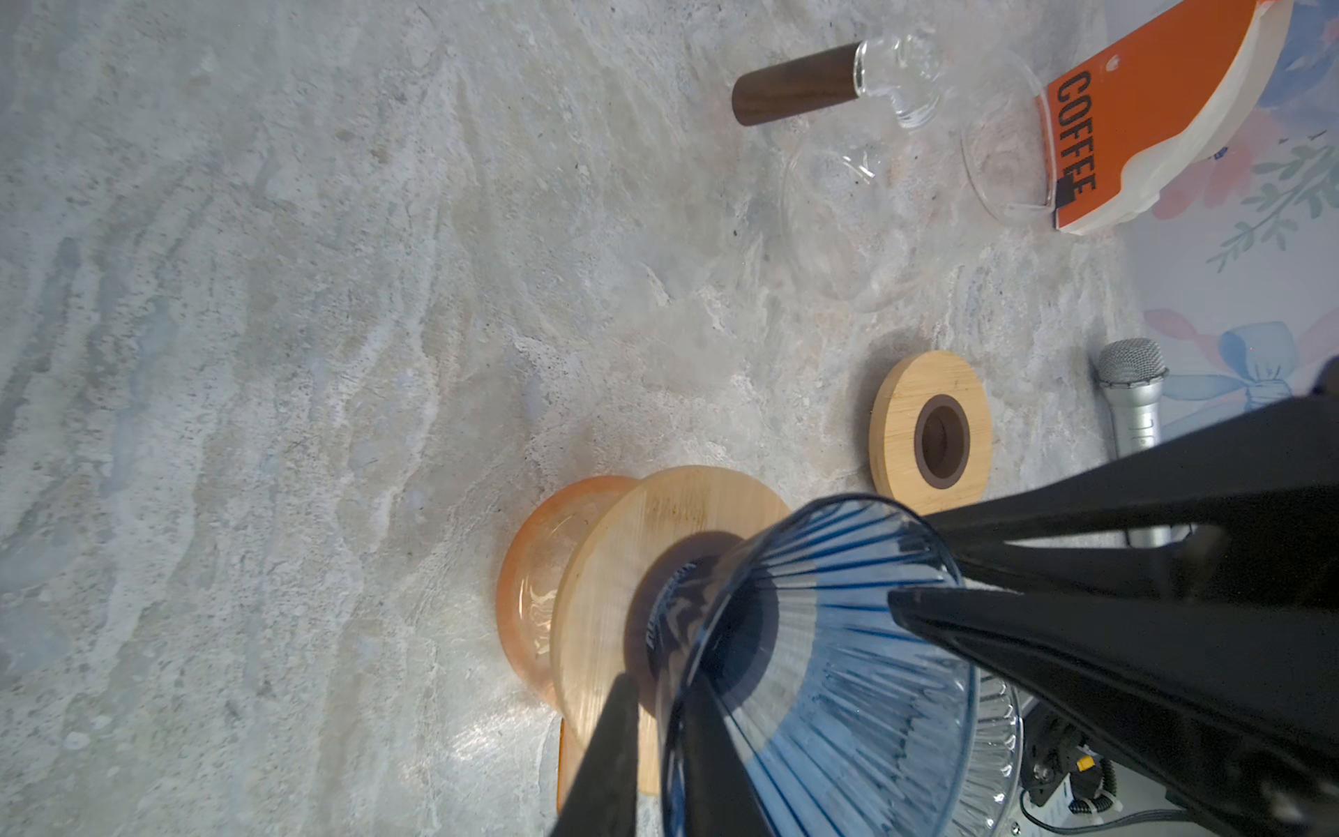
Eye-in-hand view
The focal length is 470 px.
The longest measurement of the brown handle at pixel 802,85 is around 5.8 centimetres.
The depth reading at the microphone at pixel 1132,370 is 44.2 centimetres.
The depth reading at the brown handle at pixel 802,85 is 21.9 centimetres.
